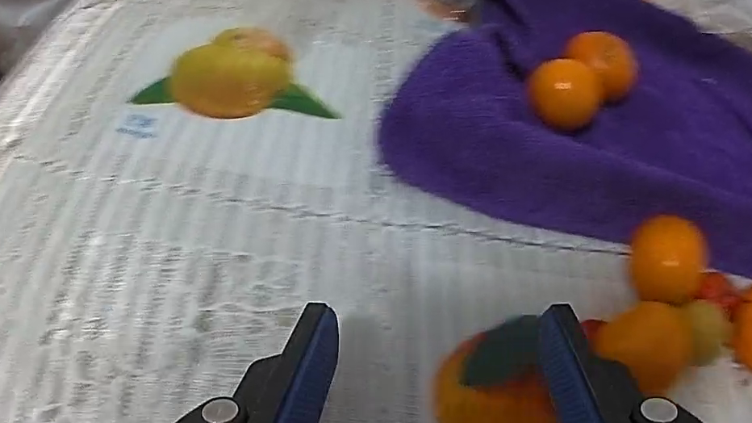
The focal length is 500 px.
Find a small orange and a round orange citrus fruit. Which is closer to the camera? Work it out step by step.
Small orange: pixel (565, 93), depth ~ 21.5 cm
Round orange citrus fruit: pixel (605, 52), depth ~ 24.5 cm
Depths: 21.5 < 24.5
Answer: small orange
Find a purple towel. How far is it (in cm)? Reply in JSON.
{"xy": [703, 126], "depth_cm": 28.8}
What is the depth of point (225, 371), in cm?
12.0
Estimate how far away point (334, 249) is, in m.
0.158
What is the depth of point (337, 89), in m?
0.213
